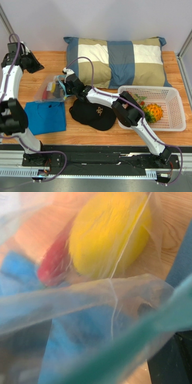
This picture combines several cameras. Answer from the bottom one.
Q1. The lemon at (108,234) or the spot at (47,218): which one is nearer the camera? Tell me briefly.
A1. Should be the lemon at (108,234).

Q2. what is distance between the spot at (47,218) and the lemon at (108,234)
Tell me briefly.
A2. 157 mm

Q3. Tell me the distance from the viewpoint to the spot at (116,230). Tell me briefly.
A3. Around 144 mm.

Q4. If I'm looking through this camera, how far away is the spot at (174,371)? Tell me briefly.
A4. I'd estimate 81 mm.

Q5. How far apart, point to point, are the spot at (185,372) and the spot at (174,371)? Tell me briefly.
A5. Best guess: 11 mm.

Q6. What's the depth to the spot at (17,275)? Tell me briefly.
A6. It's roughly 267 mm from the lens.

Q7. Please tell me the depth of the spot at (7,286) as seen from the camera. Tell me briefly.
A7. 267 mm or so.

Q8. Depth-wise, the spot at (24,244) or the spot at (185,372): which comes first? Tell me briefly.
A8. The spot at (185,372) is the nearer one.

